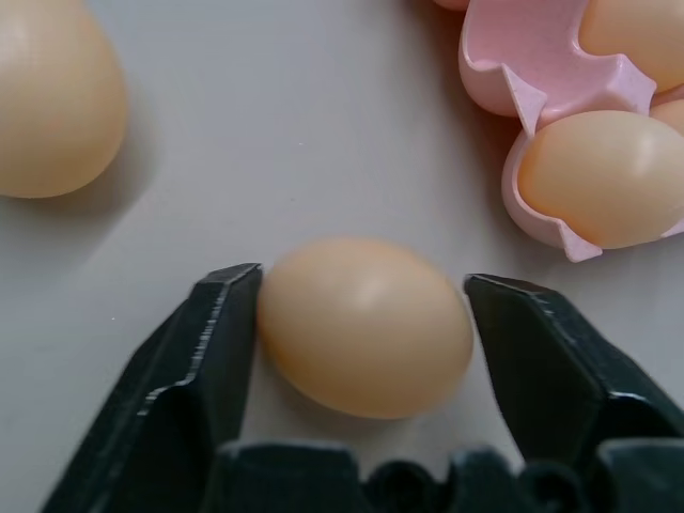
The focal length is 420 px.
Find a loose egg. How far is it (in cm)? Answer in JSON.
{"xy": [363, 327], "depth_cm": 7.8}
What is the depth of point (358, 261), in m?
0.086
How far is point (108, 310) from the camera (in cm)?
9.5
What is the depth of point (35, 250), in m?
0.093
